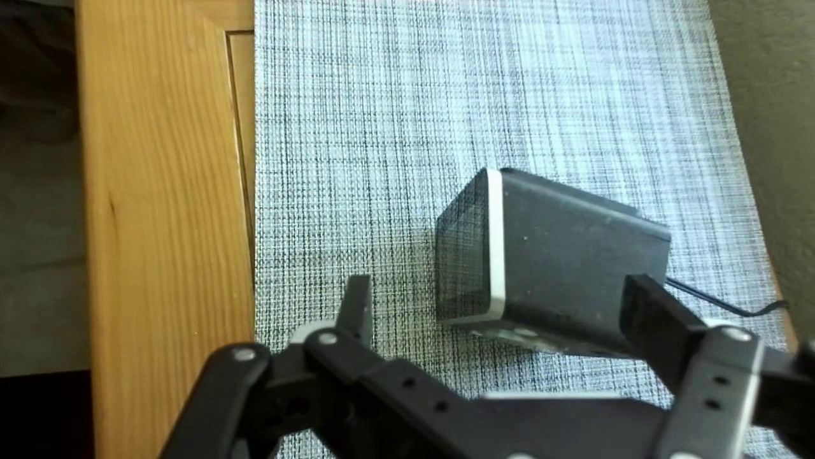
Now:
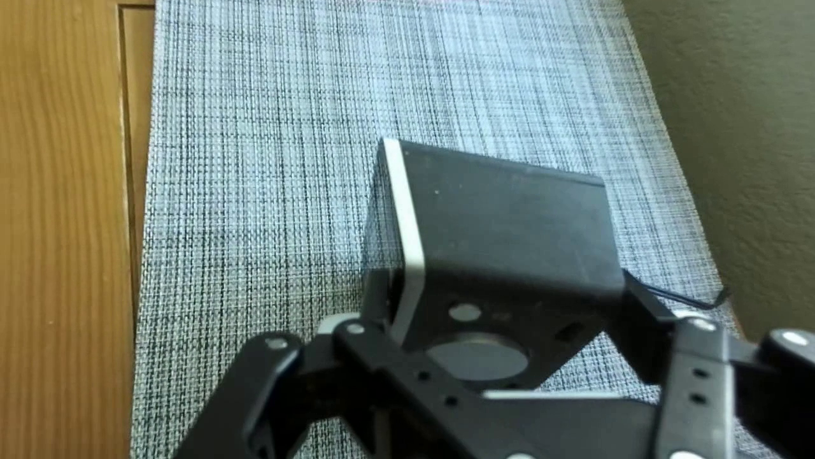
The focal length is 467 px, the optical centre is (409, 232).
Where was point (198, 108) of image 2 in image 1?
[295, 134]
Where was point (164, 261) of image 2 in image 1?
[273, 280]
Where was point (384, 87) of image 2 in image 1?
[461, 106]
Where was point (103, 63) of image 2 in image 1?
[214, 93]
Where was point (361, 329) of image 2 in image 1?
on the gripper
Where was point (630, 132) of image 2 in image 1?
[702, 148]
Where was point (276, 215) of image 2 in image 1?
[364, 236]
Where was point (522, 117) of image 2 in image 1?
[593, 135]
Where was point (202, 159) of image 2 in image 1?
[300, 184]
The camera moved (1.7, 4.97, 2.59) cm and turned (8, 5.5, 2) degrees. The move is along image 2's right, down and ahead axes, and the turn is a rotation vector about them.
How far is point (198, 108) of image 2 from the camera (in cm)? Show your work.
Match in image 1: (295, 134)
Lens distortion: small
Without the rotation = (295, 134) rotated by (-8, -5.5, -2) degrees = (247, 204)
Parallax in y = 204 − 108 = 96 px
Pixels from centre = 204 − 232 = -28 px
Depth = (focal length × move down − pixels from centre × move ahead) / parallax = (467 × 4.97 − (-28) × 2.59) / 96 = (2320.99 − (-72.52)) / 96 = 2393.51 / 96 = 24.9 cm
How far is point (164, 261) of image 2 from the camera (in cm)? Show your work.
Match in image 1: (273, 280)
Lens distortion: small
Without the rotation = (273, 280) rotated by (-8, -5.5, -2) degrees = (222, 356)
Parallax in y = 356 − 261 = 95 px
Pixels from centre = 356 − 232 = 124 px
Depth = (focal length × move down − pixels from centre × move ahead) / parallax = (467 × 4.97 − 124 × 2.59) / 95 = (2320.99 − 321.16) / 95 = 1999.83 / 95 = 21.1 cm
